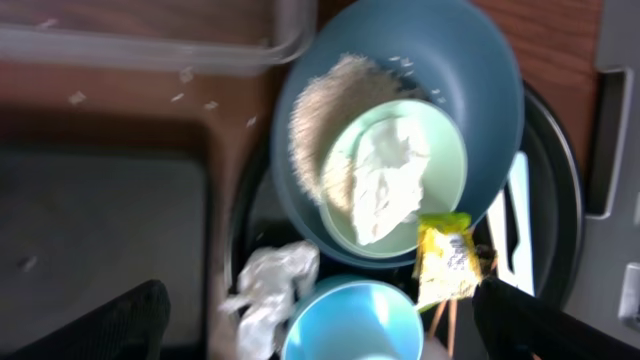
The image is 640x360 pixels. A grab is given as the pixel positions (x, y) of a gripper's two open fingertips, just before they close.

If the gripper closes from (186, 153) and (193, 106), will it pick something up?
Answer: No

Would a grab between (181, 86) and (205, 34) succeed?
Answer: Yes

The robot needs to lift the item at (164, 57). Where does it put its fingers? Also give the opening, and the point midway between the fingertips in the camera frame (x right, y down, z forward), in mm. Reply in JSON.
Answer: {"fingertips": [[178, 76], [187, 35]], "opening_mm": 29, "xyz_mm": [-96, -87, 223]}

